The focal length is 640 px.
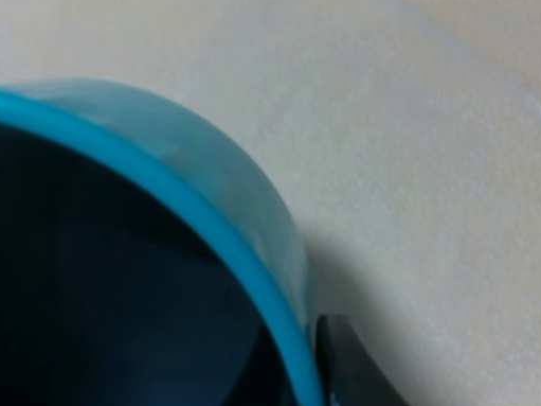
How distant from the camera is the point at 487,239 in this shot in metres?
0.177

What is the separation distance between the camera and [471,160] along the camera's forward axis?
18.3 centimetres

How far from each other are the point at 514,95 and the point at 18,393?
0.153 metres

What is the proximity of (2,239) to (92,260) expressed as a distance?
0.068 feet

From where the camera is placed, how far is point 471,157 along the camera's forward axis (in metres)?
0.183

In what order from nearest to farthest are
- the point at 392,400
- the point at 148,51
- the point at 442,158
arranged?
1. the point at 392,400
2. the point at 442,158
3. the point at 148,51

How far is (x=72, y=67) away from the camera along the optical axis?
0.720 ft

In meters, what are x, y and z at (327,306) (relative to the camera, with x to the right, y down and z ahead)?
(0.016, 0.029, 0.182)

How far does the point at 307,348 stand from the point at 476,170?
11.0cm

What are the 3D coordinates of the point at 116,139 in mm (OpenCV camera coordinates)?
(-19, -8, 80)

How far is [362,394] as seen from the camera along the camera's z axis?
0.088 metres

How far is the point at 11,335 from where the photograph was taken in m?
0.153

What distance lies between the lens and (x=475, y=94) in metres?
0.188

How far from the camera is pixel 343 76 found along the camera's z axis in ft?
0.650

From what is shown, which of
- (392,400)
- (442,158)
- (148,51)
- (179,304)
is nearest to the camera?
(392,400)

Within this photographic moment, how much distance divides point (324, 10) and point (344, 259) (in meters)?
0.080

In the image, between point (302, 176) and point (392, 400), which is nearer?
point (392, 400)

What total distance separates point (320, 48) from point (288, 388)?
135 millimetres

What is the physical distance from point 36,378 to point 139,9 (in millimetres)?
125

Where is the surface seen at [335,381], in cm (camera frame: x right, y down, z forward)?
(0.9, 2.5, 9.1)

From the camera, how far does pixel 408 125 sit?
19.0 cm

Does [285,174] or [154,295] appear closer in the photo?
[154,295]

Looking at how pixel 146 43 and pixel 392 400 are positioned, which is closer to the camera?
pixel 392 400
